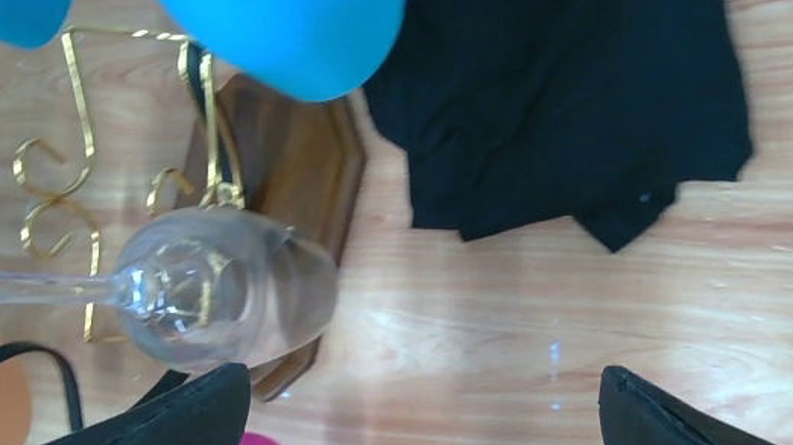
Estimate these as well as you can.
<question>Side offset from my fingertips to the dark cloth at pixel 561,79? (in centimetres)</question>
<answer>From here, 6.9 cm right.</answer>
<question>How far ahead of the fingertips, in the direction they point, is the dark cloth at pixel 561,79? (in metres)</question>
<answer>Around 0.219 m to go.</answer>
